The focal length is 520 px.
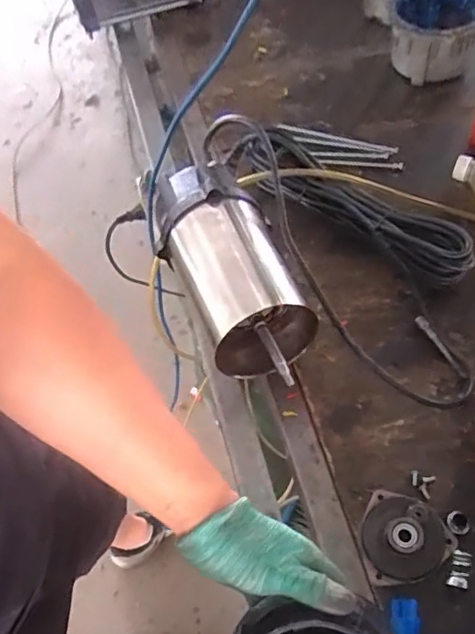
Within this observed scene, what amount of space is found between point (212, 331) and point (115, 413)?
0.693ft

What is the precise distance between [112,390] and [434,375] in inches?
15.32

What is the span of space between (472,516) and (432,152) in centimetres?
60.9

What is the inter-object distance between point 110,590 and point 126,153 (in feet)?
6.017

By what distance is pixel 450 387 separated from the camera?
0.587 meters

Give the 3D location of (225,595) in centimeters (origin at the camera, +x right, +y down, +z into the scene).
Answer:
(-3.5, 69.9, 118.2)

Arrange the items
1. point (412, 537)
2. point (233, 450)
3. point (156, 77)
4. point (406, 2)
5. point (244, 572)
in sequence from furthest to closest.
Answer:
1. point (156, 77)
2. point (406, 2)
3. point (233, 450)
4. point (412, 537)
5. point (244, 572)

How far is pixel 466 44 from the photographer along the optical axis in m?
0.909

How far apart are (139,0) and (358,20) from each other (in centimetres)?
38.9

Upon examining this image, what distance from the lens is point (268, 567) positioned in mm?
360

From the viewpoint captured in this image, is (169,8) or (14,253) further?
(169,8)

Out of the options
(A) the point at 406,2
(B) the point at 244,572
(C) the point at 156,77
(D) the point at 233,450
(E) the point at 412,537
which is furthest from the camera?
(C) the point at 156,77

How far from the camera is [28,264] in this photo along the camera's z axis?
0.372 metres

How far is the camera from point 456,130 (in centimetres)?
88.7

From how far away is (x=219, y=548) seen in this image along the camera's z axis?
0.373 meters

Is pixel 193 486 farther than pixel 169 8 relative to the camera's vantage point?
No

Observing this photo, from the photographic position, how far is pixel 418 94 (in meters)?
0.960

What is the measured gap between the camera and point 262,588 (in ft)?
1.180

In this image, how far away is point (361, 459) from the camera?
0.539 meters

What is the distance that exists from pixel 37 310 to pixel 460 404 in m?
0.446

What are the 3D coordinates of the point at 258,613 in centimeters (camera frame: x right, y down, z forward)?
(1.5, 24.7, 38.6)

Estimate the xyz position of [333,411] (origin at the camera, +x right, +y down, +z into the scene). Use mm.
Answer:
(111, 114, 578)

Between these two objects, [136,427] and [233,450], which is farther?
[233,450]
